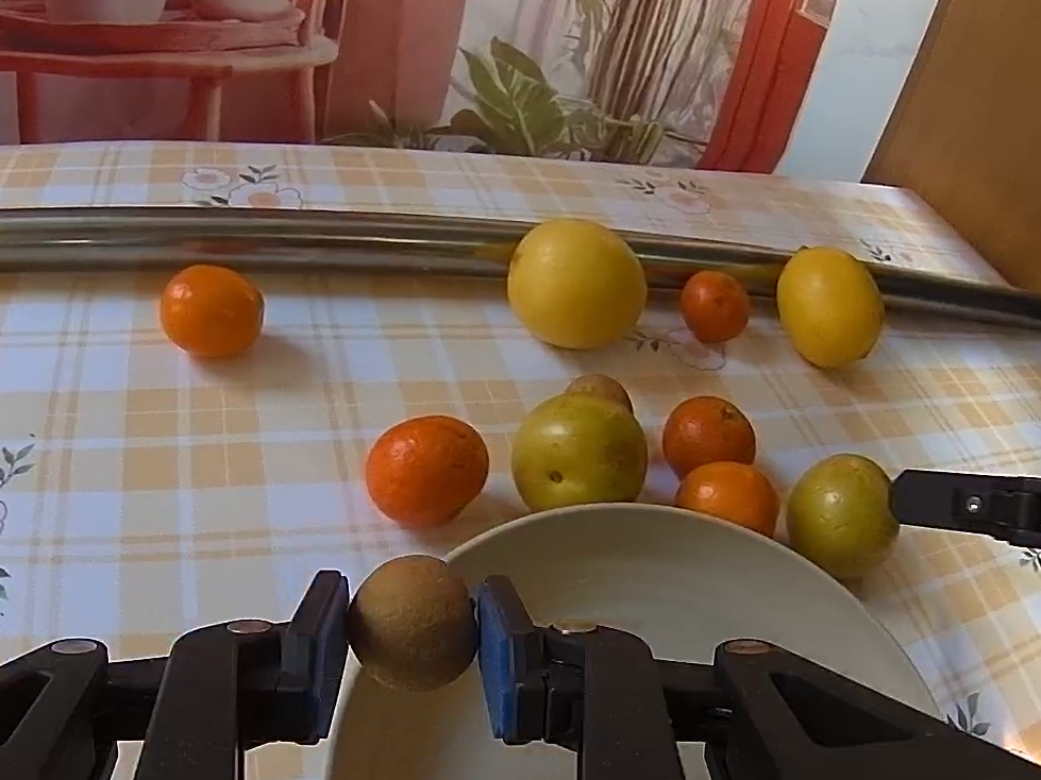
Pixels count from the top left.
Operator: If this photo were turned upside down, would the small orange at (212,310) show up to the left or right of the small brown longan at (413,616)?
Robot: right
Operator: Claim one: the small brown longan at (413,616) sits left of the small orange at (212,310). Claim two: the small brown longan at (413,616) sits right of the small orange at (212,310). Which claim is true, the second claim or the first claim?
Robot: the second claim
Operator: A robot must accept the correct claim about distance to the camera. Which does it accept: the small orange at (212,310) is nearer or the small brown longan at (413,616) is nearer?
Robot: the small brown longan is nearer
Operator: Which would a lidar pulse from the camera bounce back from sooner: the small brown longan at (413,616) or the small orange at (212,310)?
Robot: the small brown longan
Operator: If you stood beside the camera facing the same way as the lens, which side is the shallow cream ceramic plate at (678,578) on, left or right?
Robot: right
